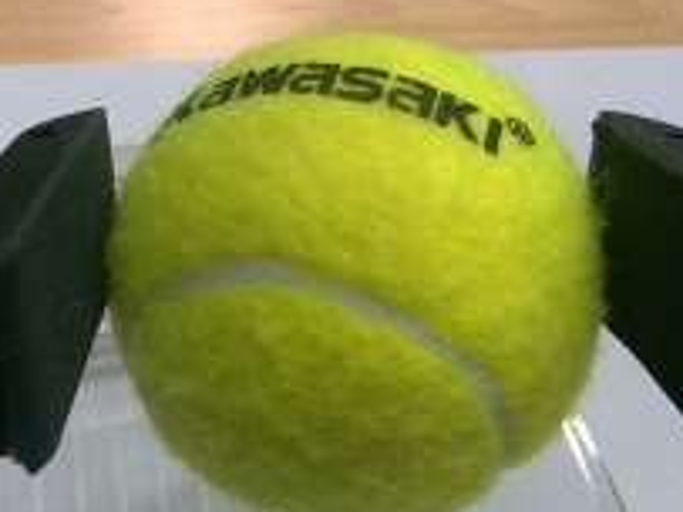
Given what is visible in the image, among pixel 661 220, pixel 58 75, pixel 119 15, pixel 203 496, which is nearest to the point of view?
pixel 661 220

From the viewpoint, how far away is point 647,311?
0.09 m

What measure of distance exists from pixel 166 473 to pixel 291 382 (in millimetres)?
143

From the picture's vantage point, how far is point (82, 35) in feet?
1.05

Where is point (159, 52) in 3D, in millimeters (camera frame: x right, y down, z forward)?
(-83, -93, 327)

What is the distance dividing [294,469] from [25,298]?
3.2 cm

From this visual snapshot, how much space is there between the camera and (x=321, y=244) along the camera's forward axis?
2.62 inches

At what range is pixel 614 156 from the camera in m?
0.10

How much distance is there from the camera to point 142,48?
0.33 meters

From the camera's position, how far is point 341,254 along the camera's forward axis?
66mm

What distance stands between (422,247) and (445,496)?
2.9cm

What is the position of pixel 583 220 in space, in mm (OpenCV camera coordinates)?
(26, -4, 81)

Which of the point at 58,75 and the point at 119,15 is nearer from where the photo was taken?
the point at 58,75

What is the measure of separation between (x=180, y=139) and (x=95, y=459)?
144mm

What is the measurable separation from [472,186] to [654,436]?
201mm

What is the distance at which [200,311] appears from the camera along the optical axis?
0.07 m

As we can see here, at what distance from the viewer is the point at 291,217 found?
0.221 feet

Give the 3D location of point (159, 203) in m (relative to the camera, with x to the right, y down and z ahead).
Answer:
(-0.019, -0.005, 0.075)

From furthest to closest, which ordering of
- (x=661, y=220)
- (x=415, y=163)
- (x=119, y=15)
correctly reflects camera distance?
(x=119, y=15) → (x=661, y=220) → (x=415, y=163)

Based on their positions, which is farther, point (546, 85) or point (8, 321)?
point (546, 85)

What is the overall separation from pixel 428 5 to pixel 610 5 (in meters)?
0.12

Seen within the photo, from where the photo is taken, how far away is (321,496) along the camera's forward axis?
76 mm

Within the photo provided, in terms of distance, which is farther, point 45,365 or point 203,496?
point 203,496
